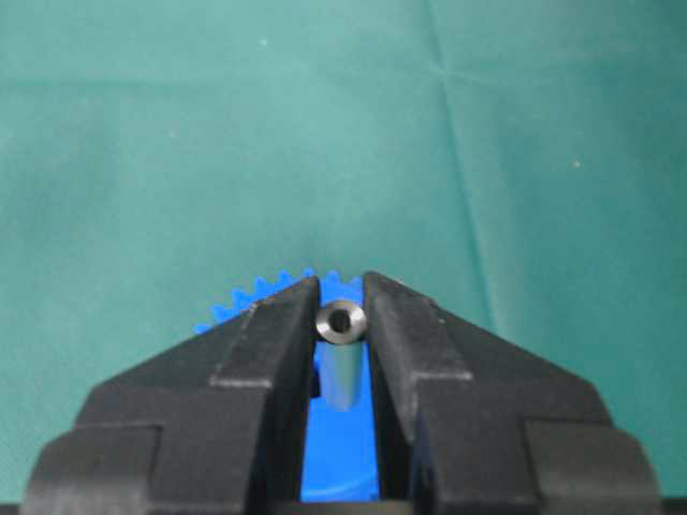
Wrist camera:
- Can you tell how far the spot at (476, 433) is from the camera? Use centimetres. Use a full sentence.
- Along the camera's viewing axis, the spot at (476, 433) is 8.0 centimetres out.
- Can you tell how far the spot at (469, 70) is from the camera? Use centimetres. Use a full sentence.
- Along the camera's viewing axis, the spot at (469, 70) is 33.2 centimetres out.
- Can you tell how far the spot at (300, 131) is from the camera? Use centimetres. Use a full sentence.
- Along the camera's viewing axis, the spot at (300, 131) is 30.9 centimetres out.
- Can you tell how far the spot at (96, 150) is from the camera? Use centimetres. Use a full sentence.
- Along the camera's viewing axis, the spot at (96, 150) is 29.9 centimetres out.
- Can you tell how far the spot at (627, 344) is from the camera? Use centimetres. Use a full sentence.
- Along the camera's viewing axis, the spot at (627, 344) is 27.5 centimetres out.
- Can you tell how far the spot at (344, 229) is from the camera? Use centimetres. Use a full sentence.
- Along the camera's viewing axis, the spot at (344, 229) is 28.8 centimetres out.
